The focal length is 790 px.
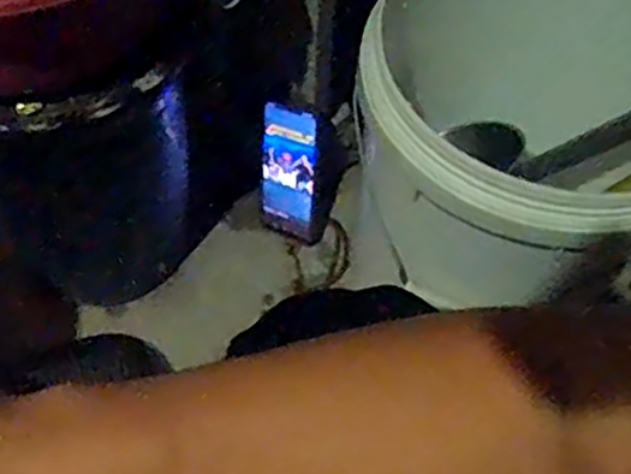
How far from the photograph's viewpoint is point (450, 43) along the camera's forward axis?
0.85 m

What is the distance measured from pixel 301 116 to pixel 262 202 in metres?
0.12

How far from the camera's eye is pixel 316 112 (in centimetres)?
85.8

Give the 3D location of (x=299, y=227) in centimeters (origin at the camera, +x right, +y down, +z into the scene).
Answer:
(-2.0, -1.1, 93.1)

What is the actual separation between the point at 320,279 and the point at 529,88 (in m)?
0.31

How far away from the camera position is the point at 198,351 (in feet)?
3.04

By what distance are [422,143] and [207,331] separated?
445 mm

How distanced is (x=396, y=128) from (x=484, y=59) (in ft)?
0.97

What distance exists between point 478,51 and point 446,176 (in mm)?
311

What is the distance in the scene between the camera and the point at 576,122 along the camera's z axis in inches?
32.96

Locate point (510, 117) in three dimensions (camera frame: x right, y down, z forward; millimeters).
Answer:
(210, -131, 875)

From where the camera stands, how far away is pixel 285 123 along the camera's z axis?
0.87 metres

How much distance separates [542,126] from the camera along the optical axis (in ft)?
2.83

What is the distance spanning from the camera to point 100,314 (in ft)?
2.89

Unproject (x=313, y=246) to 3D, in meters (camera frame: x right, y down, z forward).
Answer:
(-0.005, 0.010, 0.944)

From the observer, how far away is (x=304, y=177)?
902mm

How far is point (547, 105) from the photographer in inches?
33.25
